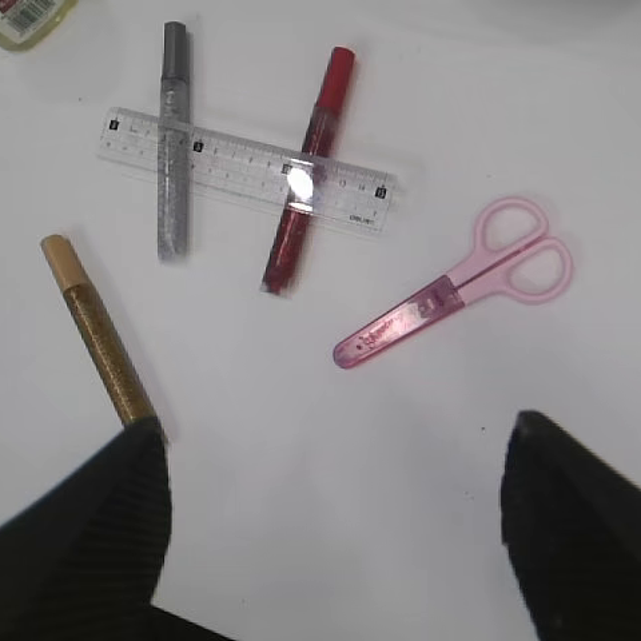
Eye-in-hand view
Prompt: Is the pink scissors neither right of the centre nor in the exact middle of the photo? Answer in JSON.
Response: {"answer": "no"}

Prompt: After a left-right mirror of this image, would the pink scissors sit in the right or left half? Answer in JSON.
Response: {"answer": "left"}

